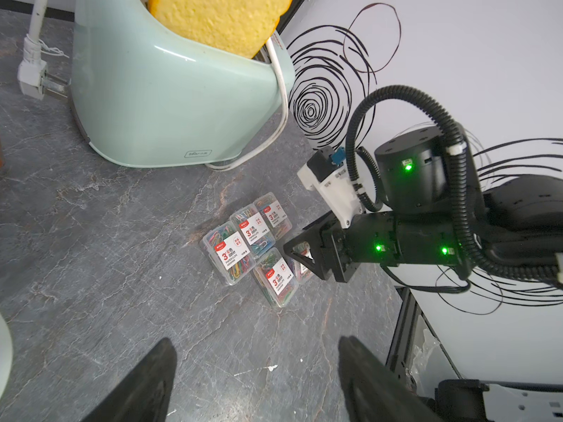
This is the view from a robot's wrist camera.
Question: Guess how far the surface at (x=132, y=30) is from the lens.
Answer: 0.164 m

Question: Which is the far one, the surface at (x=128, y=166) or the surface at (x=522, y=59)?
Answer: the surface at (x=522, y=59)

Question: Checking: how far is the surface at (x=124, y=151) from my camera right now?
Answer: 0.238 m

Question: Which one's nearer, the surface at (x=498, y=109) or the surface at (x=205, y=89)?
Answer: the surface at (x=205, y=89)

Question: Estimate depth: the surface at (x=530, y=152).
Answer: 0.480 m

